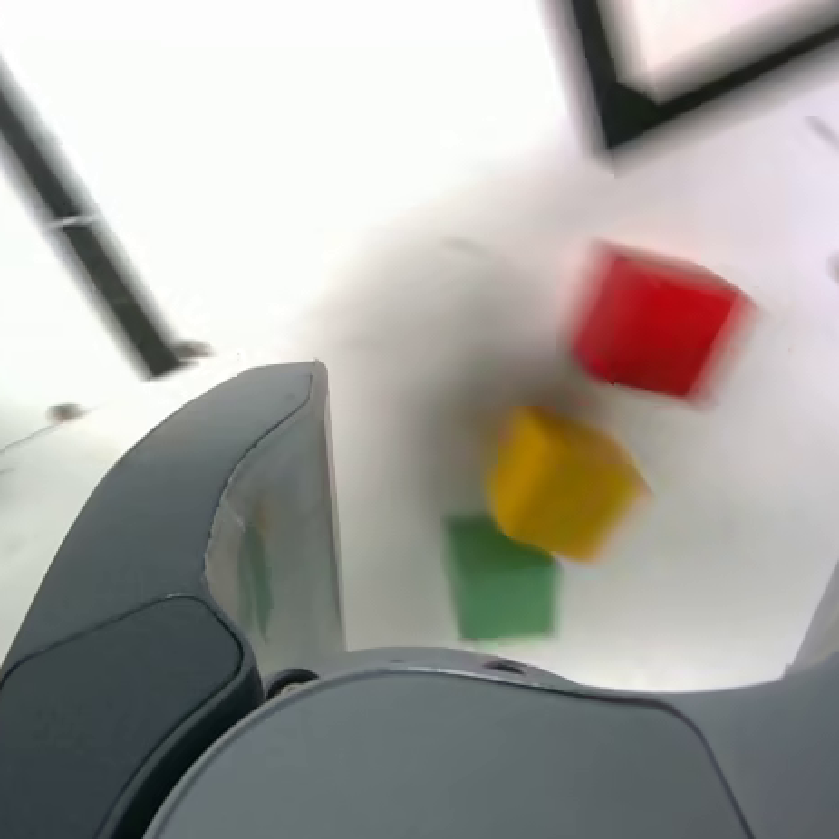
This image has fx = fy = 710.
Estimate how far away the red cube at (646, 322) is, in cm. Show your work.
Actual size: about 5.1 cm
Endpoints: (582, 305), (729, 344)
Size in the image = sqrt((729 - 582)^2 + (344 - 305)^2) = 152 px
Distance from the camera = focal length * actual size / size in the image = 710 * 5.1 / 152 = 23.8 cm
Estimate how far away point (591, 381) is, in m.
0.285
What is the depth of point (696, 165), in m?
0.246
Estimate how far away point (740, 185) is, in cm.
24.8
